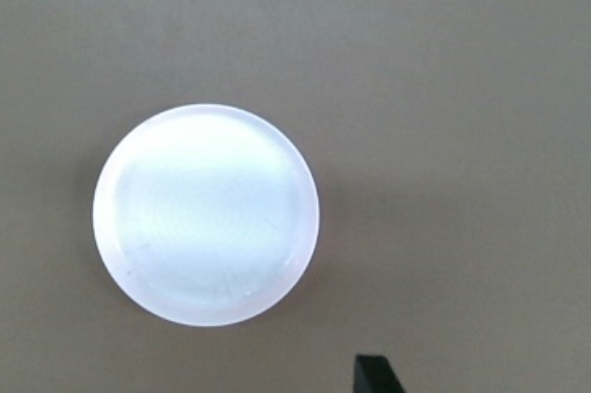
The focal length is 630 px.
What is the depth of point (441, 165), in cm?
52.4
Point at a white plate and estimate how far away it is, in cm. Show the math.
Location: (206, 194)
Opposite edges: (93, 215), (317, 215)
Apparent size = 317 - 93 = 224 px
Actual size ≈ 18.3 cm
Depth = focal length * actual size / apparent size = 630 * 18.3 / 224 = 51.5 cm
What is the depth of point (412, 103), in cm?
52.0
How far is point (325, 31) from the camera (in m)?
0.516
